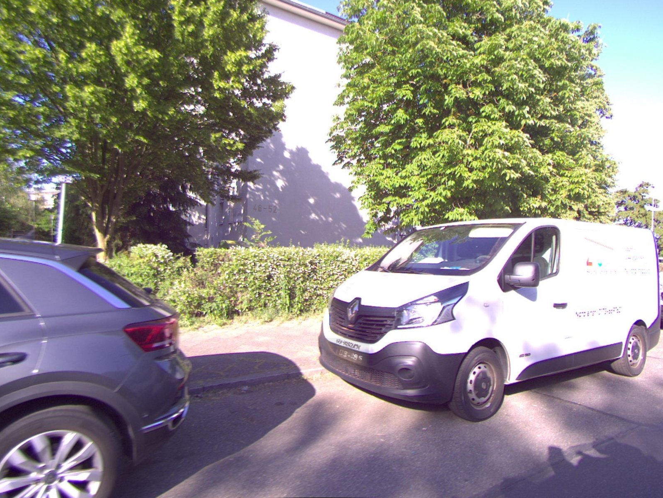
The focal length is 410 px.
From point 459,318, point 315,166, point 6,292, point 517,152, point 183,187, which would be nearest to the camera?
point 6,292

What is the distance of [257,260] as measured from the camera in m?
7.85

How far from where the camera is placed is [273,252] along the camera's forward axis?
7.99m

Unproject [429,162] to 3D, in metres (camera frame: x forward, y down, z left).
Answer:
(11.11, -2.26, -2.64)

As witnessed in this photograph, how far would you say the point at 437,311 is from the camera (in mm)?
3583

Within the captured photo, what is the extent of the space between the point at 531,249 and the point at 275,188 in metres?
15.4

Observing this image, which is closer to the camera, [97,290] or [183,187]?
[97,290]

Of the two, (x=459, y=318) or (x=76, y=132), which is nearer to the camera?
(x=459, y=318)

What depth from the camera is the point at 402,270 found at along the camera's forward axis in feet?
13.9

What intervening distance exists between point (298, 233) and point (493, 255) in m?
16.0

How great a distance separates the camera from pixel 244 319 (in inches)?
297

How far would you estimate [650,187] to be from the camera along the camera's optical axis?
42.4m

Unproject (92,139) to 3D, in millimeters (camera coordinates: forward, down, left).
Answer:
(9407, -2435, 5570)

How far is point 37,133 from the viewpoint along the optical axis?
7.48m

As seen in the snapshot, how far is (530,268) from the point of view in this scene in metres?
3.83

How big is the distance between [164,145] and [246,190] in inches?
267

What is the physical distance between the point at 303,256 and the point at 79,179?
6.62 meters

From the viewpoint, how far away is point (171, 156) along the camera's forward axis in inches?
479

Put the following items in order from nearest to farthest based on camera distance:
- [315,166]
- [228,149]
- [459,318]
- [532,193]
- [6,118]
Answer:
[459,318] < [6,118] < [228,149] < [532,193] < [315,166]

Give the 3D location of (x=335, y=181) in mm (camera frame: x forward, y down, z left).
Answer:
(20704, -3300, -209)

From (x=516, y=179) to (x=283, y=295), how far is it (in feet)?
22.0

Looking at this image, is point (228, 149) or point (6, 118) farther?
point (228, 149)

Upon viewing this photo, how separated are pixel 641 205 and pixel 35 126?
54.5 metres
